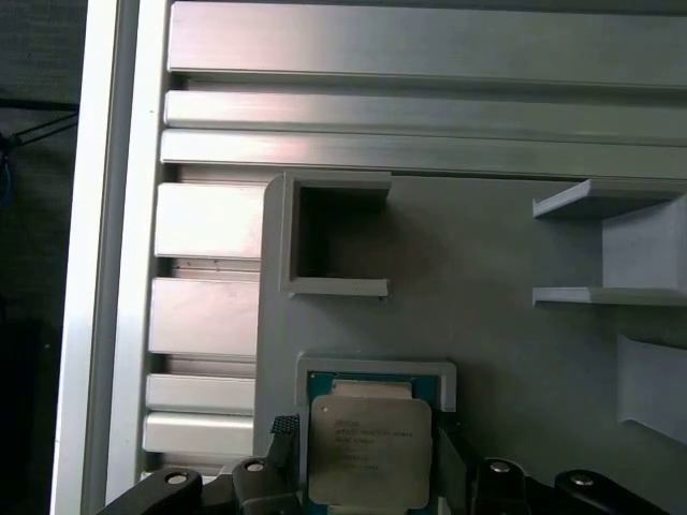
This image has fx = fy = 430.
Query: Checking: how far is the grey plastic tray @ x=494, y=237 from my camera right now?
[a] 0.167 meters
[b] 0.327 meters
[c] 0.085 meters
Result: a
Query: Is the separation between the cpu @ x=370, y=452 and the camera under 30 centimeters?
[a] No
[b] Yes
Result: b
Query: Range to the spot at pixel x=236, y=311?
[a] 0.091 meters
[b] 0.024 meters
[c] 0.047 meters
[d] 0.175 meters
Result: d
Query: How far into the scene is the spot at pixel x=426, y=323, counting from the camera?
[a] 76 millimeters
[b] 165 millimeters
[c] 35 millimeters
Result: b
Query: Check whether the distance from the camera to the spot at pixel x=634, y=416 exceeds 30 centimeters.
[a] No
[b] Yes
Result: a
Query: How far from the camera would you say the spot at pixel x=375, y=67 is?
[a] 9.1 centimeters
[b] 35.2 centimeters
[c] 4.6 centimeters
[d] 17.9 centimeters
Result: d
